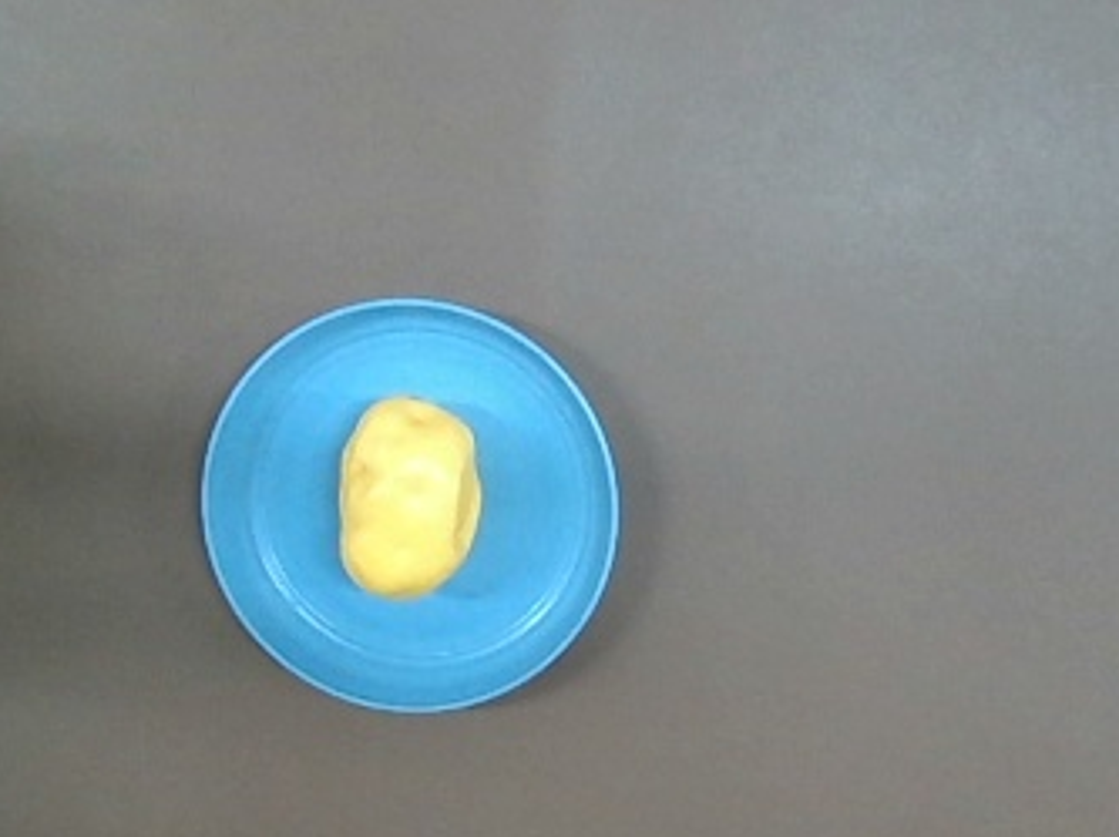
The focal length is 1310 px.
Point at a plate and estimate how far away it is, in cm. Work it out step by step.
Pixel: (458, 647)
Edges: (203, 505), (616, 505)
Apparent span = 616 − 203 = 413 px
Actual span ≈ 19.9 cm
Distance = focal length × actual span / apparent span = 1310 × 19.9 / 413 = 63.1 cm
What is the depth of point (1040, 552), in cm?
63.6
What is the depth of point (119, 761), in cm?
67.1
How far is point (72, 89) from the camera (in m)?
0.617
